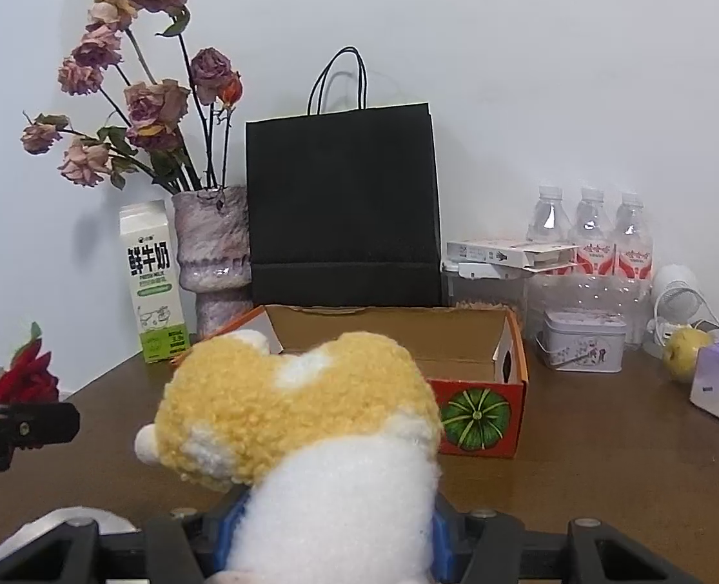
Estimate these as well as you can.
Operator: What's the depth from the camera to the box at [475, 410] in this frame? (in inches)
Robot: 14.6 in from the camera.
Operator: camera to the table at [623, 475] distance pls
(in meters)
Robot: About 0.335 m.
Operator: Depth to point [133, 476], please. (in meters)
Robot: Roughly 0.369 m from the viewpoint.
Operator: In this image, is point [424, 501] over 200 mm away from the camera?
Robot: no
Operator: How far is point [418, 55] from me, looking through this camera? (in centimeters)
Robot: 64.4 cm from the camera.
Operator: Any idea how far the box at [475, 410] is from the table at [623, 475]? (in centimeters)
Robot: Close to 14.3 cm.
